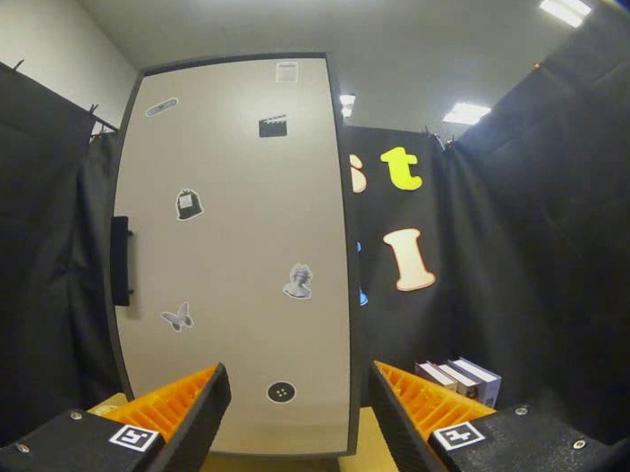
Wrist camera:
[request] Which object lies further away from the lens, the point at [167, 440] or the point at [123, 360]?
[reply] The point at [123, 360].
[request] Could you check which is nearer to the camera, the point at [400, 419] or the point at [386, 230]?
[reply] The point at [400, 419].
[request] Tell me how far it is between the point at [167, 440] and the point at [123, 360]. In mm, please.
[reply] Roughly 400 millimetres.
